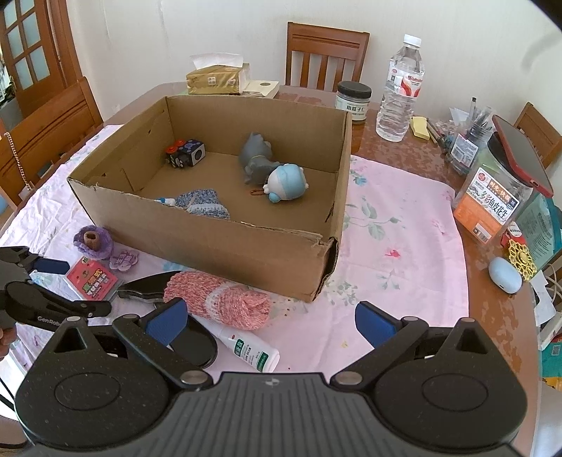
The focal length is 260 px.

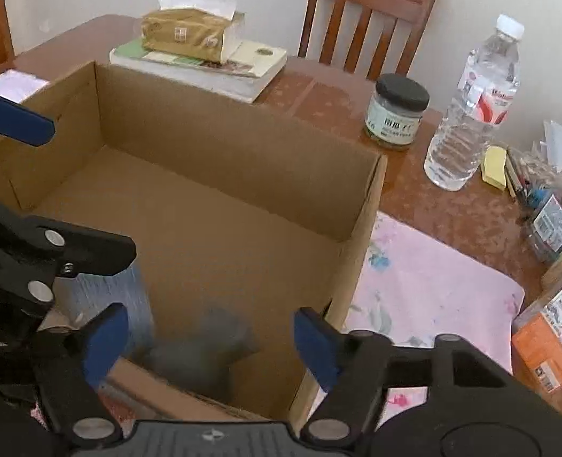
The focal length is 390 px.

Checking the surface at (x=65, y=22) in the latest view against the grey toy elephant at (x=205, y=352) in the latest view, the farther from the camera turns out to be the surface at (x=65, y=22) in the latest view.
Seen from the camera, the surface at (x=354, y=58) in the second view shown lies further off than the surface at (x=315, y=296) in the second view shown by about eighty-four centimetres.
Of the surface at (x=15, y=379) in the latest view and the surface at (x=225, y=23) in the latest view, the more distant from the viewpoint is the surface at (x=225, y=23) in the latest view.
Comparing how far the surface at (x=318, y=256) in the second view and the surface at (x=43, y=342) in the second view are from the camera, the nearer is the surface at (x=43, y=342) in the second view.
